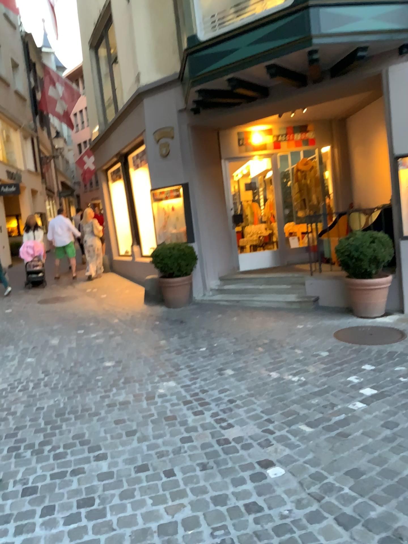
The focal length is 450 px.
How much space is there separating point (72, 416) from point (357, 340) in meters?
2.93

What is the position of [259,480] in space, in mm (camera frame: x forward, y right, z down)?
(2377, 295, 1124)

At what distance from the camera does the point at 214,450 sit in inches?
107

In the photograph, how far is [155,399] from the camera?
11.7 ft

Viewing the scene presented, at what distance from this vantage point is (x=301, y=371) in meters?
3.91

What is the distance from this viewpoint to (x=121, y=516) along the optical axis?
7.13 feet

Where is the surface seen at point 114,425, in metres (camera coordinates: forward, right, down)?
(3.15, -0.61, 1.11)

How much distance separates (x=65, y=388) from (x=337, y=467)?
246 cm

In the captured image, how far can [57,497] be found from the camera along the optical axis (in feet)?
7.71

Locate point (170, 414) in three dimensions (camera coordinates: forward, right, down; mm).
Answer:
(3266, -238, 1069)

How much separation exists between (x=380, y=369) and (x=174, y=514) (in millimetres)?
2343

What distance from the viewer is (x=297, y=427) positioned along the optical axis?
9.53 ft

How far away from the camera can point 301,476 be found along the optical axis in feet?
7.80

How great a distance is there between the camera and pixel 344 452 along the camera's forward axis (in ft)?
8.41

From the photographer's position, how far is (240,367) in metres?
4.16
